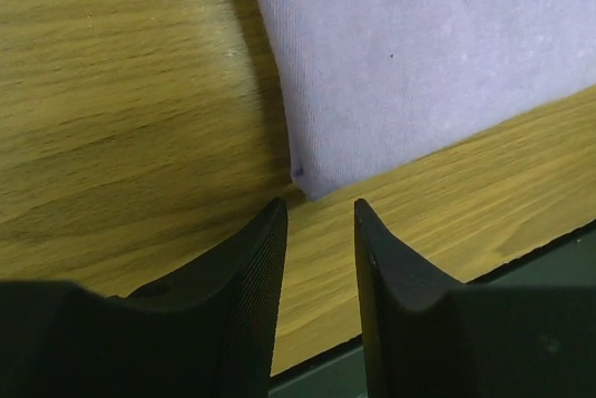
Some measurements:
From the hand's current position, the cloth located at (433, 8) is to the right.
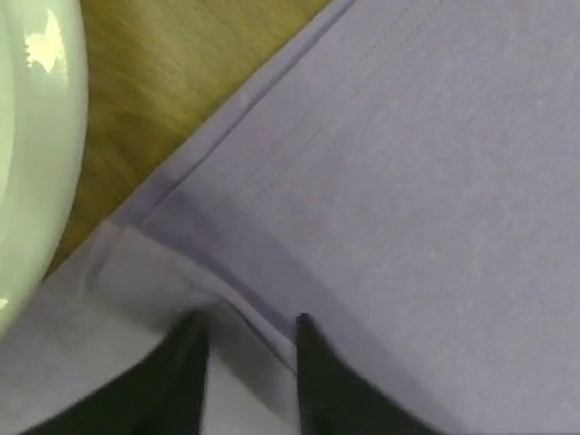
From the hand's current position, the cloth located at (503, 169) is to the right.
